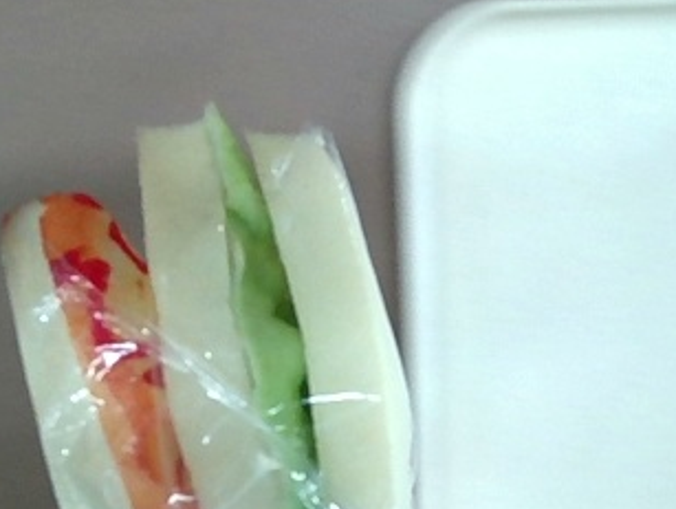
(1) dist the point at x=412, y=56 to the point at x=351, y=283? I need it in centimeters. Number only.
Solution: 18.6
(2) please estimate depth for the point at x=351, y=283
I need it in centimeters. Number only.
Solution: 11.6
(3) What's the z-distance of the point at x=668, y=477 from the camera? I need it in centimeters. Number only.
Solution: 31.6
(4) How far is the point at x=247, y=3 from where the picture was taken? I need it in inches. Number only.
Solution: 11.3
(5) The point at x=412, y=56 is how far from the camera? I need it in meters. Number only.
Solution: 0.288
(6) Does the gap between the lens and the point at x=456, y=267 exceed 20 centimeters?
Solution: yes
